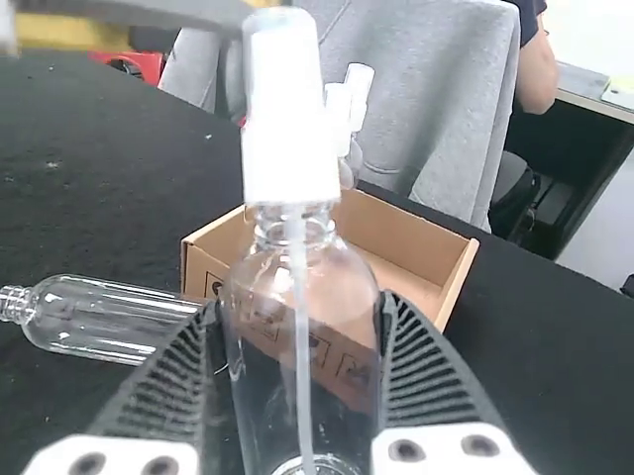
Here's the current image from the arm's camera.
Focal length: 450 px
- Looking at this photo, what's the depth of the uncapped bottle at (99, 317) (inches)? Number only.
= 9.0
- Let me know the depth of the spot at (79, 87). In inches, please. Number only.
= 20.7
- At what distance from the camera does the spot at (415, 122) appear (inches)? Number only.
= 26.6
- hey which is further back, the spot at (550, 285) or the spot at (623, 64)
= spot at (623, 64)
- Where along the depth axis is the spot at (367, 309), counting from the camera (inches)? Number only.
= 4.6
- Next: depth of the spot at (593, 212) minus depth of the spot at (158, 247). In inches, please. Number only.
= 52.2
